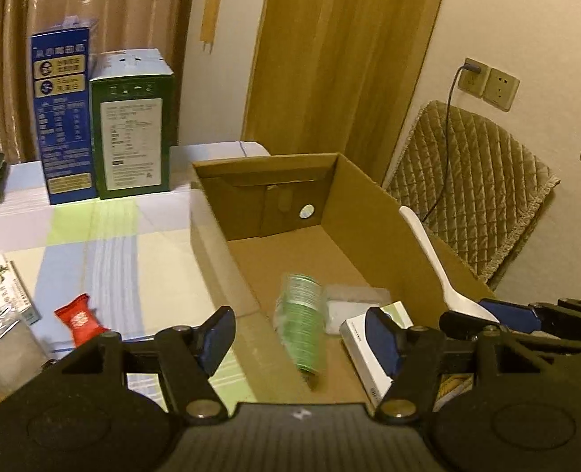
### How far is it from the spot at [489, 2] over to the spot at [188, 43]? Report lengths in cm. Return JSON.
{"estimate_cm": 107}

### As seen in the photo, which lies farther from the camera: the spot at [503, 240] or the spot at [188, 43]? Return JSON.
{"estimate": "spot at [188, 43]"}

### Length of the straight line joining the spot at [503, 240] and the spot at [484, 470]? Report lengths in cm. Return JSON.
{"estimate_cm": 71}

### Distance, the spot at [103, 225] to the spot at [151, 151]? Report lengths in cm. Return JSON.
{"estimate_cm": 13}

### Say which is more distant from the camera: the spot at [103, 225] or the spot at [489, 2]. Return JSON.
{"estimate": "spot at [489, 2]"}

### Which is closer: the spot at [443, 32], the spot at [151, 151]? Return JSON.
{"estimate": "spot at [151, 151]"}

